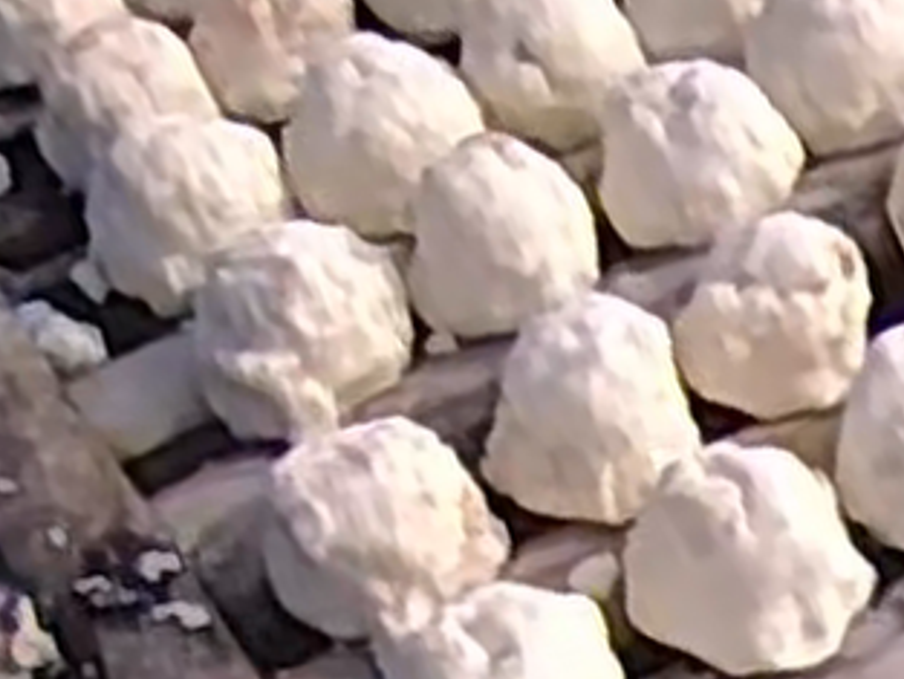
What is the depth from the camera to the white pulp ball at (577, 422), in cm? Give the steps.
Edge pixels: (596, 290), (596, 524)
Physical size across the line of sight ≈ 7.6 cm
Size in pixels = 524 - 290 = 234 px
Focal length ≈ 2310 px
Distance = focal length · physical size / size in pixels = 2310 · 7.6 / 234 = 75.0 cm
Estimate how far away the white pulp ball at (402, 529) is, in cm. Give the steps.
Edge pixels: (271, 586), (477, 483)
Physical size across the line of sight ≈ 7.3 cm
Size in pixels = √((477 - 271)² + (586 - 483)²) = 230 px
Distance = focal length · physical size / size in pixels = 2310 · 7.3 / 230 = 73.3 cm
